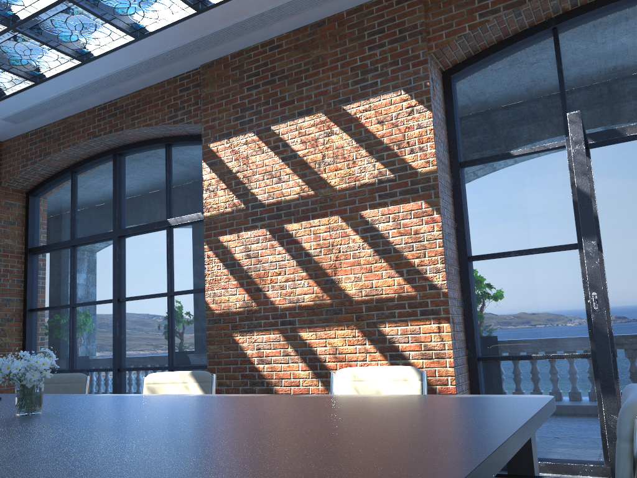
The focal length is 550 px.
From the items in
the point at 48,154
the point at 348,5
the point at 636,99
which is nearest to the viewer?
the point at 636,99

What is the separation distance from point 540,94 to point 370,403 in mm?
3359

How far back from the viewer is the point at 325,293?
477cm

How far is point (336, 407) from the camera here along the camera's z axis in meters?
2.18

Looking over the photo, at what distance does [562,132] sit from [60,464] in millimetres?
4264

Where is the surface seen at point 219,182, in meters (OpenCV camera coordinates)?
(-0.99, -0.79, 5.50)

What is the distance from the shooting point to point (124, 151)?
22.5ft

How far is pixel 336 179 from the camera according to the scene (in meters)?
4.83

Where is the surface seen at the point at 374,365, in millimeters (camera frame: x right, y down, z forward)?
(458, 846, 4484)

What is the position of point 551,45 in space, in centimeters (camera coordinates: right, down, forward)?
(190, -176, 450)

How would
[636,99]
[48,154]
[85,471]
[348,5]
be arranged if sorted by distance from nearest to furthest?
[85,471]
[636,99]
[348,5]
[48,154]

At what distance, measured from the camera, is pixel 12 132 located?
23.9ft

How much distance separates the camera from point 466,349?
4.51 m

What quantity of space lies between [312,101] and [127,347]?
3.69m

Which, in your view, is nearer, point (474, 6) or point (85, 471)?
point (85, 471)

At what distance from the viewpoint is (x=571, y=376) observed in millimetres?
4192

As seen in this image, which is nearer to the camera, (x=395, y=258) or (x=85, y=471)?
(x=85, y=471)

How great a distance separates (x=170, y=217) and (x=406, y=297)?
10.7 feet

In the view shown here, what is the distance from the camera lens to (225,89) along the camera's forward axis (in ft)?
18.3

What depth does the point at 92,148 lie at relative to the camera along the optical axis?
691cm

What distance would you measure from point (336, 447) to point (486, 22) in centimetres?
397

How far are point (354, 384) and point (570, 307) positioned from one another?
85.3 inches

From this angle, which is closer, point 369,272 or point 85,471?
point 85,471
